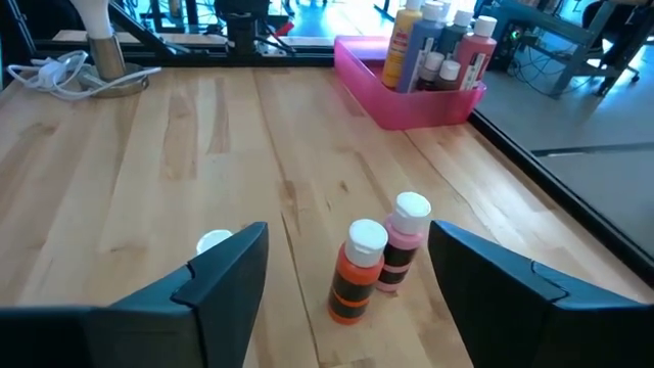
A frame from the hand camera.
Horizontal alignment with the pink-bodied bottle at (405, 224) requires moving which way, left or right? Right
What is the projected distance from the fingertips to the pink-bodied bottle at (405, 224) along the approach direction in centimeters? 13.1 cm
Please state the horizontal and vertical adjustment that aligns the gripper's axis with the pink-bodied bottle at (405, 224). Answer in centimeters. Right: 5.0 cm; down: 6.4 cm
